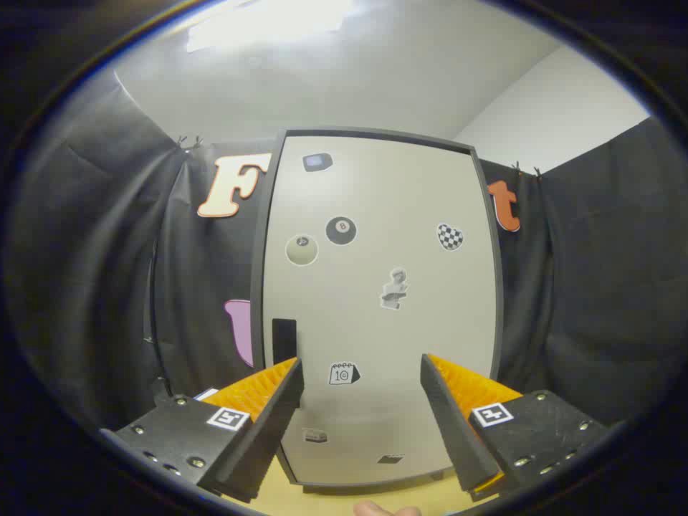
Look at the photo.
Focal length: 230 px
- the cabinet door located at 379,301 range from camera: 29.3 centimetres
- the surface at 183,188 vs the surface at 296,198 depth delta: 47.6 centimetres
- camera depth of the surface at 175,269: 72.7 centimetres
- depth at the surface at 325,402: 25.8 centimetres
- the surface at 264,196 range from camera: 32.0 centimetres
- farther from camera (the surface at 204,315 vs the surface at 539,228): the surface at 539,228
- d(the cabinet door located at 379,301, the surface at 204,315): 68.7 centimetres
